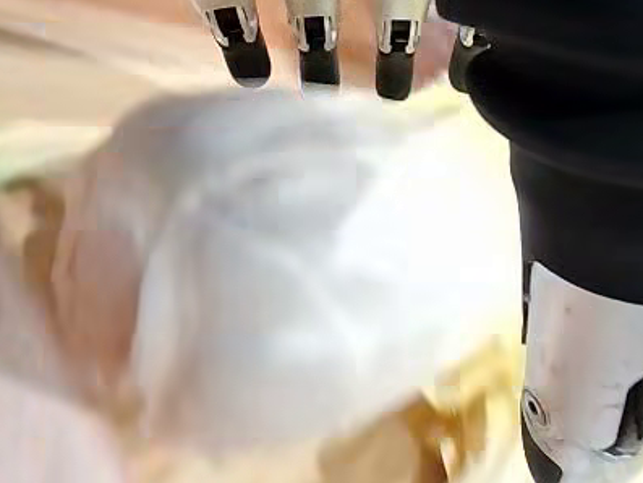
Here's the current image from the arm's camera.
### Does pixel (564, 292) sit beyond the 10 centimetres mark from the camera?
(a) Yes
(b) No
b

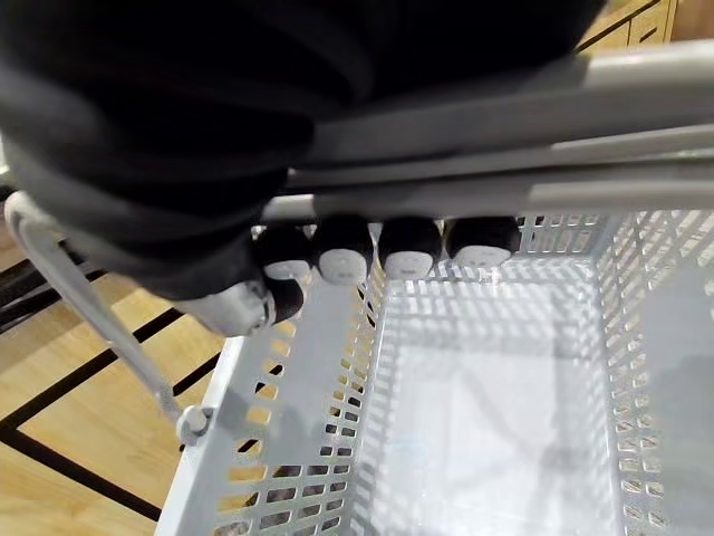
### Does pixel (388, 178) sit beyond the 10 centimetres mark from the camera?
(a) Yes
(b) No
b

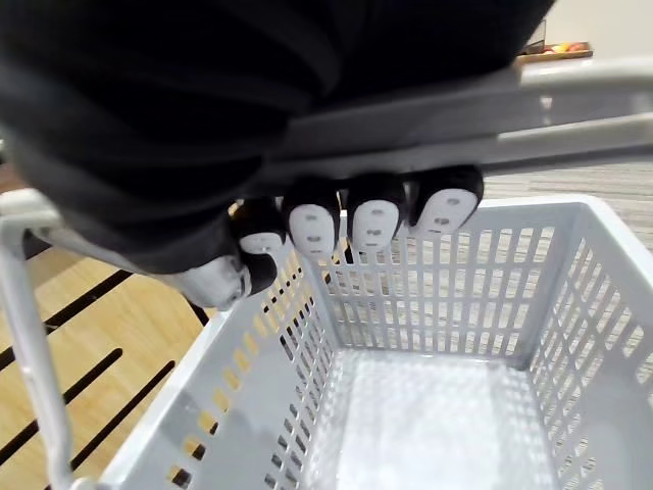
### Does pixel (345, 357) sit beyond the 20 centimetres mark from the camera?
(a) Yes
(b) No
a

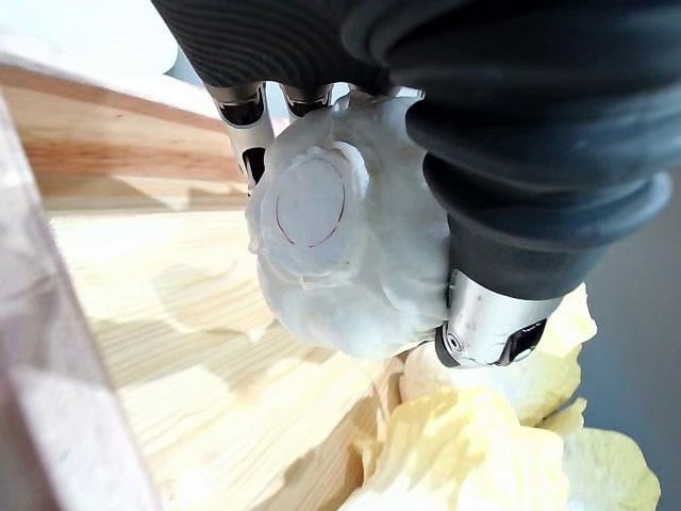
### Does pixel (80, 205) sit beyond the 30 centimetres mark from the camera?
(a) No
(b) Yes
a

